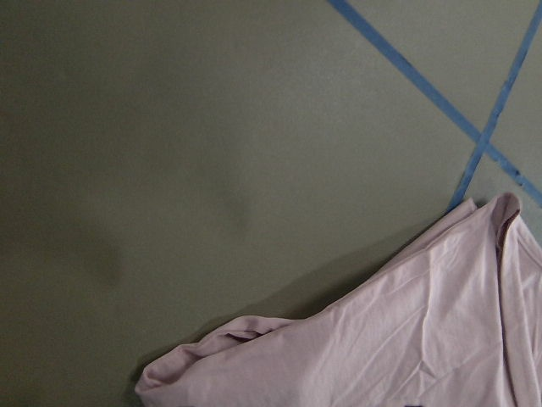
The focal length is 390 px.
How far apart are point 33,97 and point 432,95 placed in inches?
9.97

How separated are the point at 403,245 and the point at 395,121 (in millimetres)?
88

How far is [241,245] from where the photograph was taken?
234mm

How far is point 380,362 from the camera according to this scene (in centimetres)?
27.0

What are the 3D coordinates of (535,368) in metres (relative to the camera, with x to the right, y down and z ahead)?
(0.237, 0.146, 0.351)

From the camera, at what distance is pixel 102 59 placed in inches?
7.77

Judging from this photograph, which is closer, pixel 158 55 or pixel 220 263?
pixel 158 55

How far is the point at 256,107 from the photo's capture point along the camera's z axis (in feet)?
0.762

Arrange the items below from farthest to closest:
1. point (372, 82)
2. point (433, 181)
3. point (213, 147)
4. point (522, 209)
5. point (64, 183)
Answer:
1. point (522, 209)
2. point (433, 181)
3. point (372, 82)
4. point (213, 147)
5. point (64, 183)

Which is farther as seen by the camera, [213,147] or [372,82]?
[372,82]

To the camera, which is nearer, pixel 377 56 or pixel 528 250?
pixel 377 56

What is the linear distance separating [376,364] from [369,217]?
0.100 metres

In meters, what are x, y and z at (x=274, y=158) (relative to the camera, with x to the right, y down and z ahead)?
(0.002, -0.029, 0.239)

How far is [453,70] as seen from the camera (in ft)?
0.968

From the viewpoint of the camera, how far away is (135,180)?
0.207m

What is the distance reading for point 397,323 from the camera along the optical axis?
0.888ft

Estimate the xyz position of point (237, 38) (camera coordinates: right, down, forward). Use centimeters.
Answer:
(-1.9, -9.5, 22.5)

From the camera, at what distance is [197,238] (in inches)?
8.76

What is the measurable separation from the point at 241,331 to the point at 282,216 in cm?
7.2

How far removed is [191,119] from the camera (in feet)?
0.712

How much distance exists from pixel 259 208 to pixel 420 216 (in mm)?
127

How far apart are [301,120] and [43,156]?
143 millimetres

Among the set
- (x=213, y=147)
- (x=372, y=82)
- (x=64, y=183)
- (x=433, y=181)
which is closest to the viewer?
(x=64, y=183)
